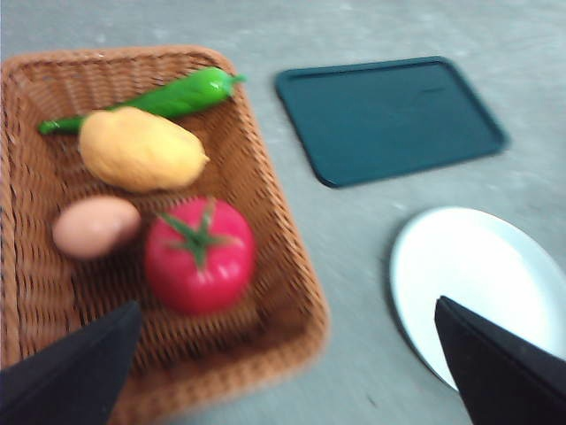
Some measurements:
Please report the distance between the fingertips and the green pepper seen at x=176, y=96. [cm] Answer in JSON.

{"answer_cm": 28.0}

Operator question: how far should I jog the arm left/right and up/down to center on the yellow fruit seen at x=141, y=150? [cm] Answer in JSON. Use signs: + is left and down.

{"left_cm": 11.3, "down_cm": -0.8}

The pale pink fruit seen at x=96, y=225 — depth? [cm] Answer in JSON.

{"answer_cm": 28.9}

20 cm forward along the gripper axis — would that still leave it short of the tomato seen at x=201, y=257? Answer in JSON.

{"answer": false}

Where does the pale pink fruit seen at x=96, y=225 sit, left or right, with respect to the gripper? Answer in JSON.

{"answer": "left"}

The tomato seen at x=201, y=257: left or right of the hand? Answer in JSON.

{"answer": "left"}

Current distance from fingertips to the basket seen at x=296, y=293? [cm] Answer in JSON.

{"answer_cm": 17.0}

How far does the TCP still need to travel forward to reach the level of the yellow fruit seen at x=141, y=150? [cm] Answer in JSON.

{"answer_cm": 19.7}

